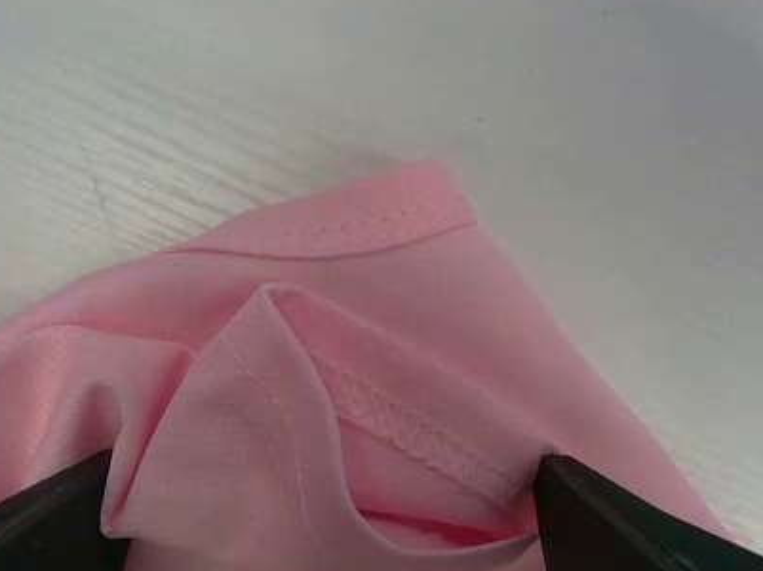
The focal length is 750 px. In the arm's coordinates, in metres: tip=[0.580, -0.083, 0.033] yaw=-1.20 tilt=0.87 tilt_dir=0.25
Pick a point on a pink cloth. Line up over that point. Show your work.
Pink cloth: at (330, 387)
Where the gripper would land: (336, 469)
Error right in the picture: about -0.003 m
Error up in the picture: about 0.017 m
Picture right, in the arm's axes = (cos(yaw), sin(yaw)) = (cos(-1.20), sin(-1.20)) = (0.362, -0.932)
Picture up, in the arm's axes = (-sin(yaw), cos(yaw)) = (0.932, 0.362)
Move = error right * picture right + error up * picture up = -0.003 * (0.362, -0.932) + 0.017 * (0.932, 0.362) = (0.015, 0.009) m
Goal = tip + move = (0.580, -0.083) + (0.015, 0.009) = (0.595, -0.074) m
Length of the move = sqrt(0.015^2 + 0.009^2) = 0.017 m
Lined up before moving (within 0.02 m)? 0.017 < 0.02, so yes
